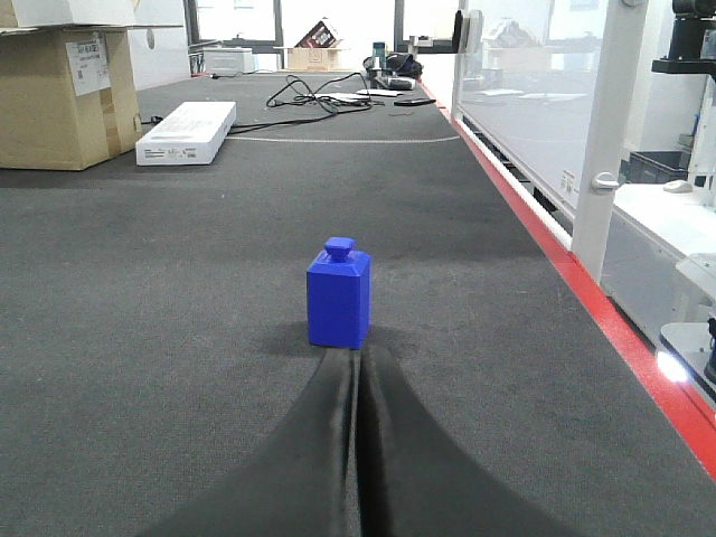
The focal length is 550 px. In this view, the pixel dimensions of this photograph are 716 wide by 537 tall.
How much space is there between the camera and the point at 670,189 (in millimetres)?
1959

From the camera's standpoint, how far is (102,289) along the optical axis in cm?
57.6

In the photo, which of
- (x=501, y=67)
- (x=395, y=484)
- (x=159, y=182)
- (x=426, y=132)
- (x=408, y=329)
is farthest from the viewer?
(x=426, y=132)

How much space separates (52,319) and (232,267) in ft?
0.60

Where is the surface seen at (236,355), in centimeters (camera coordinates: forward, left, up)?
(46.1, 10.0, -8.6)

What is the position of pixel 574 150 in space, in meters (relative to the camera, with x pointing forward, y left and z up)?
(0.709, -0.275, 0.128)

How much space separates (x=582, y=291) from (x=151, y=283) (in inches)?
17.56

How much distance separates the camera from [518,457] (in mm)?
351

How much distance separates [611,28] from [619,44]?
0.02 m

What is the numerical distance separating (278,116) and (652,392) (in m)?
1.41

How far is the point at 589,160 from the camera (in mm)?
633

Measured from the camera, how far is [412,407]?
93 mm

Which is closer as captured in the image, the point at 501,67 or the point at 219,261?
the point at 219,261

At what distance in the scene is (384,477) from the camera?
7.4cm

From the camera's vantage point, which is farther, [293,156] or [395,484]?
[293,156]

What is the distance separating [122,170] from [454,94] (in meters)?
1.05

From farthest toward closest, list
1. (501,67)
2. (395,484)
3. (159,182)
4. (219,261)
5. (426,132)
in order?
1. (426,132)
2. (501,67)
3. (159,182)
4. (219,261)
5. (395,484)

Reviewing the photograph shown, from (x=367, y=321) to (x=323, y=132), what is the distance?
1008 mm

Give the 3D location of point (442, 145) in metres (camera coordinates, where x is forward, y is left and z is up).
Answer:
(1.250, -0.191, 0.236)

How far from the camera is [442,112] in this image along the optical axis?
1.75 m

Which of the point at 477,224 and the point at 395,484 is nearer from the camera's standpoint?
the point at 395,484

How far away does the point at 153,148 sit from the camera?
3.499ft

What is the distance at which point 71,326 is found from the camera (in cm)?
50.5
